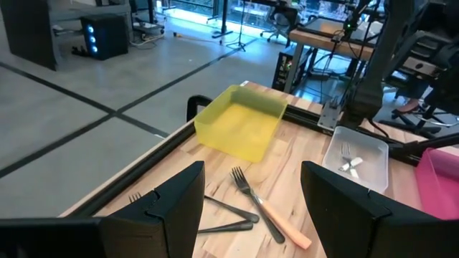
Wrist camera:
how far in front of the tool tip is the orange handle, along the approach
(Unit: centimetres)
22.0 centimeters from the fingertips.
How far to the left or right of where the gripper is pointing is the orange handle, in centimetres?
That's 9.3 centimeters right.
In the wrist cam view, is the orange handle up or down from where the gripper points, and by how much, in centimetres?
Nudge it 24.6 centimeters down.
